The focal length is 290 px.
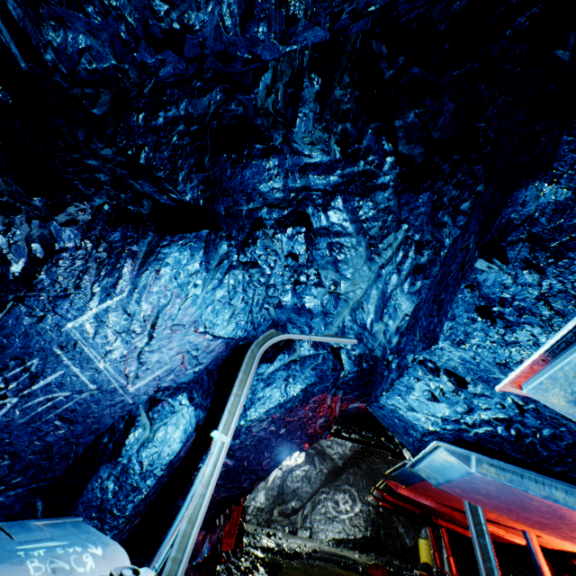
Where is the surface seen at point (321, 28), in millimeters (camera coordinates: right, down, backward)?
(179, -1379, -1529)

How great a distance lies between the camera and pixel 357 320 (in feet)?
14.1

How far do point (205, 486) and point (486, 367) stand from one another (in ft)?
11.4

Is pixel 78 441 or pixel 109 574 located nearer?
pixel 109 574

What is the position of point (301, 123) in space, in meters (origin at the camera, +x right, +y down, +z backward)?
(0.14, -1.62, -2.84)

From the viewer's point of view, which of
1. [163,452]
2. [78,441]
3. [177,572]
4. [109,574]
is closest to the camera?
[109,574]

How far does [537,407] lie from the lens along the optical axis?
2.24 m

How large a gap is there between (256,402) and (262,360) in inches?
26.0

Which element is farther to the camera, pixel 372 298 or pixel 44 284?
pixel 372 298

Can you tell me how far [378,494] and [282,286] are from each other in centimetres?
971

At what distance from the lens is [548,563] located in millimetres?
7281

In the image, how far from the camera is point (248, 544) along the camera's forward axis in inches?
434

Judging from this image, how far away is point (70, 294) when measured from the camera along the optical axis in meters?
2.90

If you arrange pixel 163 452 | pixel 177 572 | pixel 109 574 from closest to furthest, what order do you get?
pixel 109 574, pixel 177 572, pixel 163 452

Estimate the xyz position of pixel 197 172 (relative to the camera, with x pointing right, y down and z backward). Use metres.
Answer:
(-1.08, -1.38, -3.43)

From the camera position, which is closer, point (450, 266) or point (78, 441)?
point (450, 266)

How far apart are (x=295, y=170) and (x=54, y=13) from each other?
222cm

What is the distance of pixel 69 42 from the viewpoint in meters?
1.85

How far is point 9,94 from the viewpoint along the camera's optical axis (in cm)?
257

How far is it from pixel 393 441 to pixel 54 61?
9.86 metres

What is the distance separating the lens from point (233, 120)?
3.14 m

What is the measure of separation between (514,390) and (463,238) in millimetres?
1316

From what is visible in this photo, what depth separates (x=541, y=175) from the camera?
141 centimetres
